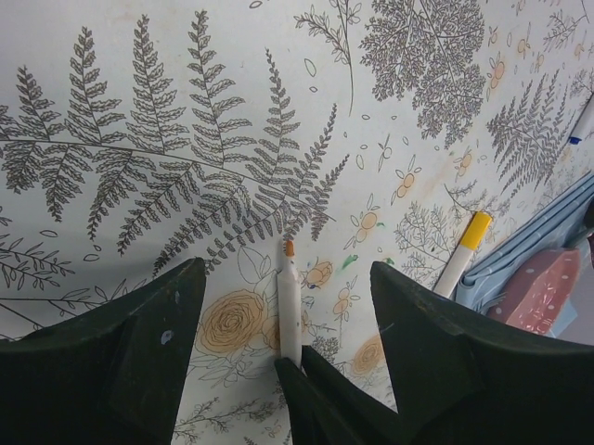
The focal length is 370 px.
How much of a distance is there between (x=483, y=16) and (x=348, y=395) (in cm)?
22.4

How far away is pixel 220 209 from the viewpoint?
0.16m

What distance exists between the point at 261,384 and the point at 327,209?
11.7 cm

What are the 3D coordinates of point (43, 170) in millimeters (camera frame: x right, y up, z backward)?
(-79, 18, -115)

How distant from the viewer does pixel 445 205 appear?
263 mm

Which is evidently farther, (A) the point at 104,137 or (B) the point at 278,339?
(B) the point at 278,339

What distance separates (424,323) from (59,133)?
0.397 feet

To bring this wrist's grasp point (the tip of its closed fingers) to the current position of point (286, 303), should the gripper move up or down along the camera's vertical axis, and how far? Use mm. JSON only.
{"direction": "down", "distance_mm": 25}

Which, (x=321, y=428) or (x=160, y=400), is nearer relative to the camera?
(x=160, y=400)

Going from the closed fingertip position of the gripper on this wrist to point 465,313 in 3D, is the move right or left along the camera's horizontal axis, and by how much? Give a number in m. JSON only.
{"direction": "right", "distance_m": 0.046}

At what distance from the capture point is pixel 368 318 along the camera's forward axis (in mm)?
265

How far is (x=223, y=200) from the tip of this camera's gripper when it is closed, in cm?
4.0

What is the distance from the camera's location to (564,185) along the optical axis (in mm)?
388

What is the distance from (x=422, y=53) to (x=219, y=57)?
11.5 cm

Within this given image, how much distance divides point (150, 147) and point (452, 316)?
0.11 metres

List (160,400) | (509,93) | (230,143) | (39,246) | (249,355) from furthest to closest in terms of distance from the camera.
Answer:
(509,93) → (249,355) → (230,143) → (39,246) → (160,400)

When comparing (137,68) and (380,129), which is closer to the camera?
(137,68)

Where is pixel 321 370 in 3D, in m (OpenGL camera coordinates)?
(0.018, -0.083, -0.209)

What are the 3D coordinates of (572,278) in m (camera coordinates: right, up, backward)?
(0.373, -0.070, -0.474)

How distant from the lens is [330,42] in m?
0.15

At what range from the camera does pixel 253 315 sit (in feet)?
0.64

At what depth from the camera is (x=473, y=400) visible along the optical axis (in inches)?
2.62

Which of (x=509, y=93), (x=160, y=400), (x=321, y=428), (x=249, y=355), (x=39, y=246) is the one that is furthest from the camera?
(x=509, y=93)

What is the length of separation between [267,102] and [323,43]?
35 mm

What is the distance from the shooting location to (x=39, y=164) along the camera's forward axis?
114 millimetres

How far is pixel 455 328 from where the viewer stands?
79 mm

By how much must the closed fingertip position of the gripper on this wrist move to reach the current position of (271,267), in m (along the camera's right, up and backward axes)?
(-0.008, -0.004, -0.040)
